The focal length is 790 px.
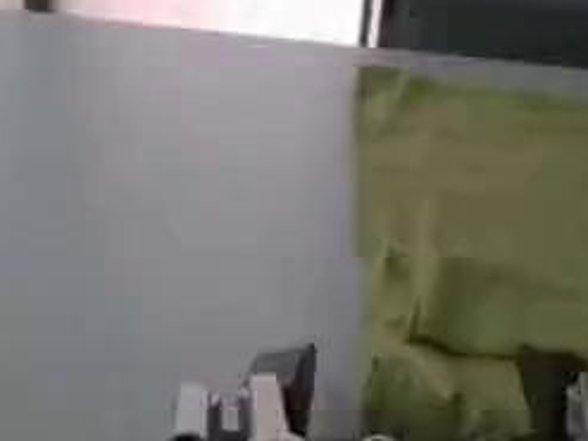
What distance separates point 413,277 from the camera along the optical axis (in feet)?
0.931

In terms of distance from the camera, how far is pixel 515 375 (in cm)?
24.7

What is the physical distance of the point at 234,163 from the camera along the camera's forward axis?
35.8 cm

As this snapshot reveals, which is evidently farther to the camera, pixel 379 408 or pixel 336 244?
pixel 336 244

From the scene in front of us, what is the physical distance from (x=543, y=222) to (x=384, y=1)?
2.084ft

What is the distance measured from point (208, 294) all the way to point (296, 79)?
0.659ft

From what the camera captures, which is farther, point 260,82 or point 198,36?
point 198,36

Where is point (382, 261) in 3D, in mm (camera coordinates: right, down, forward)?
(33, 15, 290)

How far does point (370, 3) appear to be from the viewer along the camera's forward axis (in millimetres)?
1357

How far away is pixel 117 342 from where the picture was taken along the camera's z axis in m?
0.254

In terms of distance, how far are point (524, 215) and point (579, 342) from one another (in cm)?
8.4

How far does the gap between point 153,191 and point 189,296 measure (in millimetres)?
72

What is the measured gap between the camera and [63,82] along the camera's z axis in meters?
0.420

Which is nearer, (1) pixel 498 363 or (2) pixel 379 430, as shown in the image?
(2) pixel 379 430

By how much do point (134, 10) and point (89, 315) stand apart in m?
1.501

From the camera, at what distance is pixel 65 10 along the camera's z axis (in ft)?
5.526

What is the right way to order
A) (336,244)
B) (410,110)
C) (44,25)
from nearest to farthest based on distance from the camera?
(336,244) < (410,110) < (44,25)

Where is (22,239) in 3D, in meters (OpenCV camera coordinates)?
(-0.098, 0.006, 0.298)

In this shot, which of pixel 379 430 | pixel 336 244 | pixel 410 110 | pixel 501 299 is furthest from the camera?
pixel 410 110

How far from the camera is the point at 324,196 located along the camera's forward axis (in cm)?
33.6

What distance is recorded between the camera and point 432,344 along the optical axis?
0.843 ft

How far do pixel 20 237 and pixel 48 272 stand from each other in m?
0.026

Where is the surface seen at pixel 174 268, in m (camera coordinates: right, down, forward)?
(-0.042, 0.017, 0.288)
